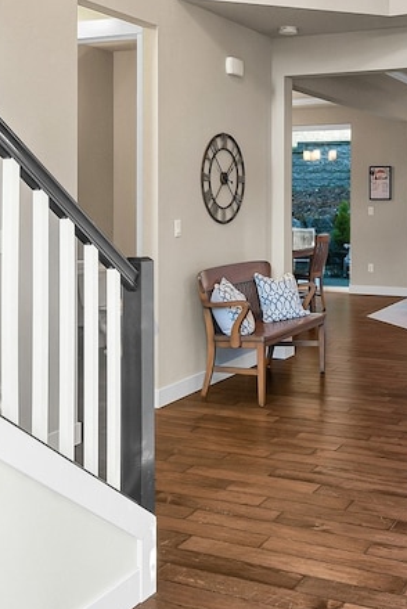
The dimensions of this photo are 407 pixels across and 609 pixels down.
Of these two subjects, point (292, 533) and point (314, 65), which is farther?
point (314, 65)

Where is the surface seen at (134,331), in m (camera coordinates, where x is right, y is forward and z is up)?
(-0.21, 2.55, -0.08)

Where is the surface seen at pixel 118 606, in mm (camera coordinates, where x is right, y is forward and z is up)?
(-249, 2577, -912)

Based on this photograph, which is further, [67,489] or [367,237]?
[367,237]

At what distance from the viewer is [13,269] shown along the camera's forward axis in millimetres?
2121

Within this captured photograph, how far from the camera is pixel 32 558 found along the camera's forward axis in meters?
2.21

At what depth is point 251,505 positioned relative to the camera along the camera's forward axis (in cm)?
344

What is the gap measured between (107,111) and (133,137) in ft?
1.22

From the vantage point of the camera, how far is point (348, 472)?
3795 mm

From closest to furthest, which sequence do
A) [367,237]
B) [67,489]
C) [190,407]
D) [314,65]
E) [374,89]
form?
[67,489]
[190,407]
[314,65]
[374,89]
[367,237]

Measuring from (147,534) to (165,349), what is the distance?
256 centimetres

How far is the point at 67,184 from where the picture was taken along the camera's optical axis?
13.6 feet

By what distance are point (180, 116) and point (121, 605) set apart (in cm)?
338

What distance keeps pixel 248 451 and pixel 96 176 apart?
373 cm

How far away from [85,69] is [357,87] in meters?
2.93

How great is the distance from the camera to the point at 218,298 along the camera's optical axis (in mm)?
5262

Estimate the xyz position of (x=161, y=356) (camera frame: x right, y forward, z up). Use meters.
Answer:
(-0.26, 5.14, -0.32)

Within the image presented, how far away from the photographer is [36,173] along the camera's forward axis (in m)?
2.12

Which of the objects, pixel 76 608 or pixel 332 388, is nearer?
pixel 76 608

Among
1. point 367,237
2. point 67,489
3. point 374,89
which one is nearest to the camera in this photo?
point 67,489

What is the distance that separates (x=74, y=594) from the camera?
2.39 m

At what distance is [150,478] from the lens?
8.82 feet

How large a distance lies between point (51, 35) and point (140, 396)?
2200mm
